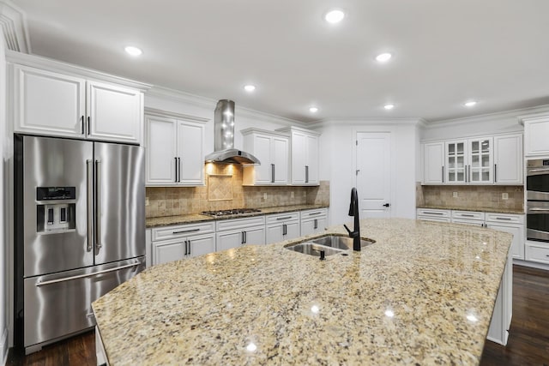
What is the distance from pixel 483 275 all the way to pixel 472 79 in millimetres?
2764

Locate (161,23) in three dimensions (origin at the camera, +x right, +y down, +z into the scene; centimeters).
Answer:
(-85, -120, 207)

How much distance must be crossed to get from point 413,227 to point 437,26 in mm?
1696

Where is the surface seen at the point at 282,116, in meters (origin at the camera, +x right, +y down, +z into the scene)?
(0.15, -1.21, 4.95)

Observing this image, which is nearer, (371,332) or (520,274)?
(371,332)

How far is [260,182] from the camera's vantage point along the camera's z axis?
14.3 ft

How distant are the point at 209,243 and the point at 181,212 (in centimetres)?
72

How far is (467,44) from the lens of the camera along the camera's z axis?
7.73 feet

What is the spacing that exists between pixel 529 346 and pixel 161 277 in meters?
2.81

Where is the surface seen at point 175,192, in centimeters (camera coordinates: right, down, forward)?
(-133, 13, 369)

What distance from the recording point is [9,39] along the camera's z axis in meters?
2.12

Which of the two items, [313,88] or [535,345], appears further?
[313,88]

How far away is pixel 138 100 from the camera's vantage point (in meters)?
2.66

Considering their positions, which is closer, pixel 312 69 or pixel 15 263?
pixel 15 263

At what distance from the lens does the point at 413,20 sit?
80.0 inches

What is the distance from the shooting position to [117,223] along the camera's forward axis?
7.95 ft

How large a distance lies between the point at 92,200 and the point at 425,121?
17.9ft

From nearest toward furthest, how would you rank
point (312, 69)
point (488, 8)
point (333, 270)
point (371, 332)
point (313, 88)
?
1. point (371, 332)
2. point (333, 270)
3. point (488, 8)
4. point (312, 69)
5. point (313, 88)

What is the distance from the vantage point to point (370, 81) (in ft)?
10.7

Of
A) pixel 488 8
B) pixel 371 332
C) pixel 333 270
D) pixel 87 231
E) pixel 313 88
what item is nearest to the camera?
pixel 371 332

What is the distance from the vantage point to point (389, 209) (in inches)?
200

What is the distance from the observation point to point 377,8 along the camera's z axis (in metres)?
1.89

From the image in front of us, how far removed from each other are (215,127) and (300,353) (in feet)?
11.8
